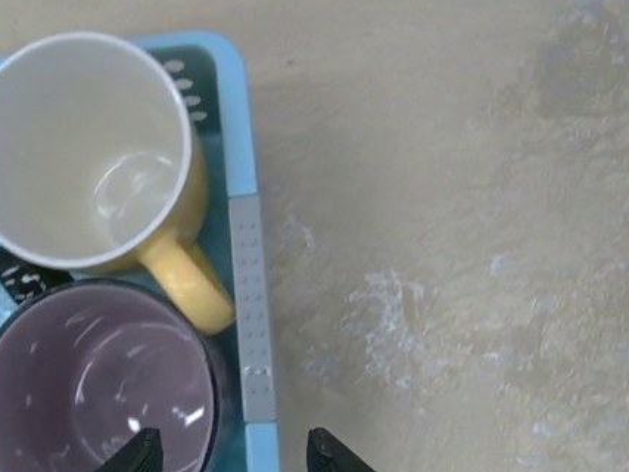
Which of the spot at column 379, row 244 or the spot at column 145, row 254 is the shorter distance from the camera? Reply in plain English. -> Pretty sure it's the spot at column 145, row 254.
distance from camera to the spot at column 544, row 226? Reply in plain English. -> Depth: 30.7 cm.
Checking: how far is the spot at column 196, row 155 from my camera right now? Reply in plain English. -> Depth: 21.7 cm.
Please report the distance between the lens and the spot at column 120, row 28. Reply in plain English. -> Depth: 33.3 cm.
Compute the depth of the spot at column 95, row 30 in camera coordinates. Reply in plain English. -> It's 33.3 cm away.
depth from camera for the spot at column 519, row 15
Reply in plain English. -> 32.7 cm.
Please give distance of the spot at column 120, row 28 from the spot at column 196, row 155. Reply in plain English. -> Straight line: 15.4 cm.
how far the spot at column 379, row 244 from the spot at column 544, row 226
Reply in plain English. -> Estimated: 7.5 cm.
